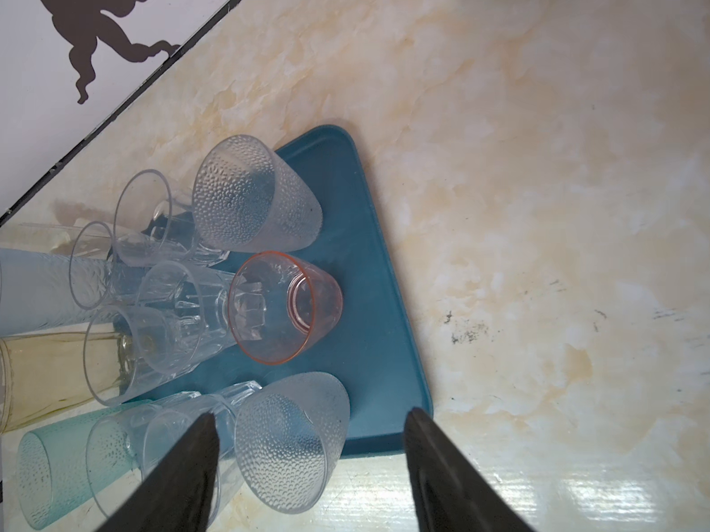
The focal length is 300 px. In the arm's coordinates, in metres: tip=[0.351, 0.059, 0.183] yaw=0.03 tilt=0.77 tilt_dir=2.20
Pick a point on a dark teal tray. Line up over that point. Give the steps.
Dark teal tray: pixel (368, 352)
Going straight down, the gripper lands at: (413, 356)
Error right in the picture: about -0.038 m
Error up in the picture: about 0.000 m
Picture right, in the arm's axes = (cos(yaw), sin(yaw)) = (cos(0.03), sin(0.03)) = (1.000, 0.030)
Picture up, in the arm's axes = (-sin(yaw), cos(yaw)) = (-0.030, 1.000)
Move = error right * picture right + error up * picture up = -0.038 * (1.000, 0.030) + 0.000 * (-0.030, 1.000) = (-0.038, -0.001) m
New position = tip + move = (0.351, 0.059) + (-0.038, -0.001) = (0.313, 0.058) m
Length of the move = sqrt((-0.038)^2 + (-0.001)^2) = 0.038 m
Lined up before moving (within 0.02 m)? 0.038 >= 0.02, so no
